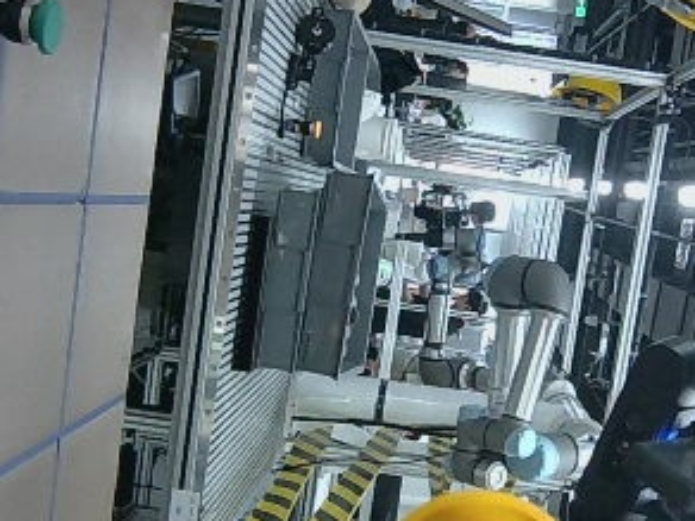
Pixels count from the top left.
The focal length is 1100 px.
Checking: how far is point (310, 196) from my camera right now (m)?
2.196 meters.

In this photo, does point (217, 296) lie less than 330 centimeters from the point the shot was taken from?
Yes.

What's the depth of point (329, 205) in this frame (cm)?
220.2 centimeters.

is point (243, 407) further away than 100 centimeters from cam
Yes.

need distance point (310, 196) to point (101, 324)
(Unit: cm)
102.0 centimeters.

